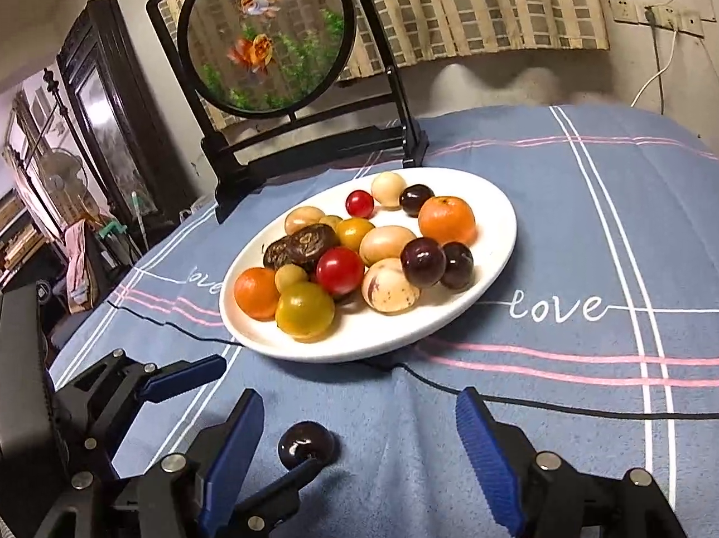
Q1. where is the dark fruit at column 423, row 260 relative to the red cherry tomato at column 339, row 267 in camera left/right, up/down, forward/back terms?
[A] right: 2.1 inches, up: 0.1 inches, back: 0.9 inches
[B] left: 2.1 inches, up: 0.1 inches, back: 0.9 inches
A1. A

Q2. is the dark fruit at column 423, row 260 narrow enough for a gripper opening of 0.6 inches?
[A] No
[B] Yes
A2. A

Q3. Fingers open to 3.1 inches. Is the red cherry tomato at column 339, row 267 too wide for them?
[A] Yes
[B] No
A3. B

